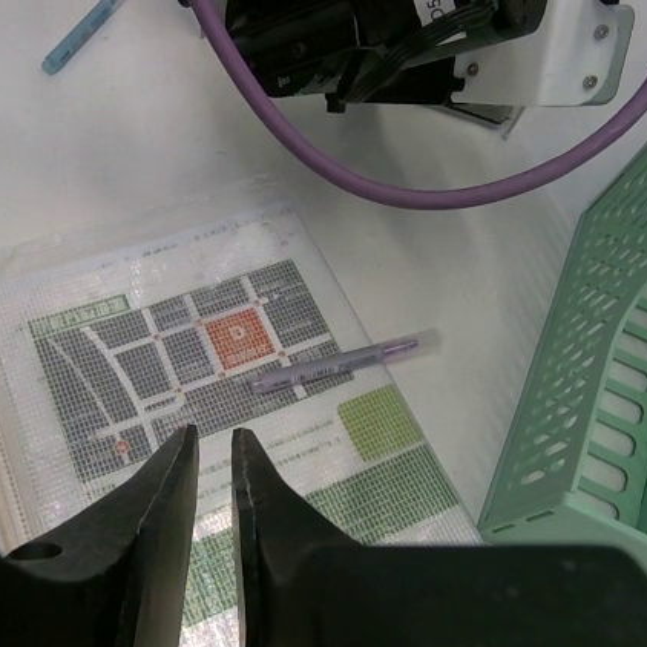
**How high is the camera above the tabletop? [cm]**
The camera is at 33 centimeters.

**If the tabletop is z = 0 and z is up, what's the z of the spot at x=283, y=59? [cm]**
Its height is 15 centimeters.

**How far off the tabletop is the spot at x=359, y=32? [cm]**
It's 17 centimeters up.

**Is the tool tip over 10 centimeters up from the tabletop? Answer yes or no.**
yes

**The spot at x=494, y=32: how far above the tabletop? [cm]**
It's 19 centimeters up.

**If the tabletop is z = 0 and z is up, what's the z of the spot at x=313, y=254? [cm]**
It's 0 centimeters up.

